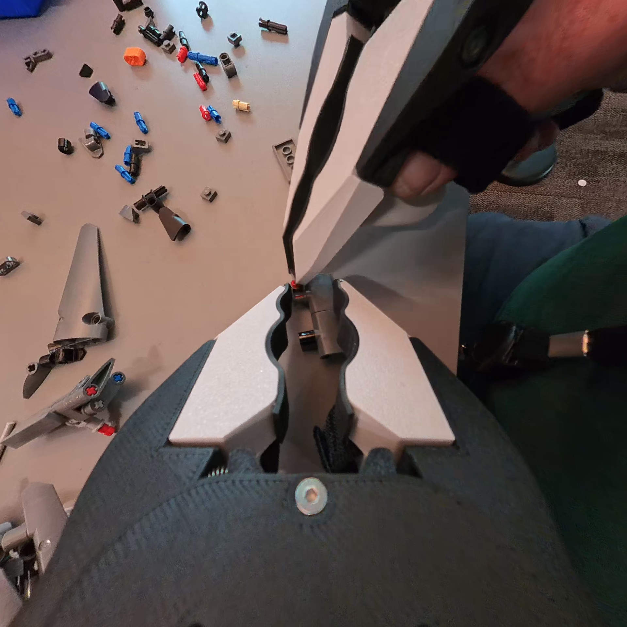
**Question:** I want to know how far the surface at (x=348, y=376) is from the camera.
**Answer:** 7.9 centimeters

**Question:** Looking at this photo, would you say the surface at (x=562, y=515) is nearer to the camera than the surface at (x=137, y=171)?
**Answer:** Yes

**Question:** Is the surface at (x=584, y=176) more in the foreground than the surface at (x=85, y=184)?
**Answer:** No

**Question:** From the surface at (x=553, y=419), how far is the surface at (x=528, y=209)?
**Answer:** 112.6 centimeters

